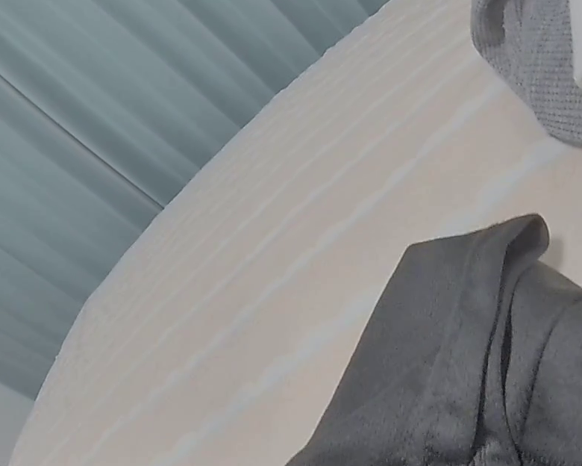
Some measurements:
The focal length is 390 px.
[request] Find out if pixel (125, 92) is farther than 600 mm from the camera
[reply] yes
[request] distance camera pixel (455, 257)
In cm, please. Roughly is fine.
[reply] roughly 11 cm
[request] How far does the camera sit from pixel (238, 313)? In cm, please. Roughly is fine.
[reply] roughly 27 cm
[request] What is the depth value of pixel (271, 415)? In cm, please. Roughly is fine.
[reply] roughly 17 cm
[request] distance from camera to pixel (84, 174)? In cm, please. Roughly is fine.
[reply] roughly 141 cm
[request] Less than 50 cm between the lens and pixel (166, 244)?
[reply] no
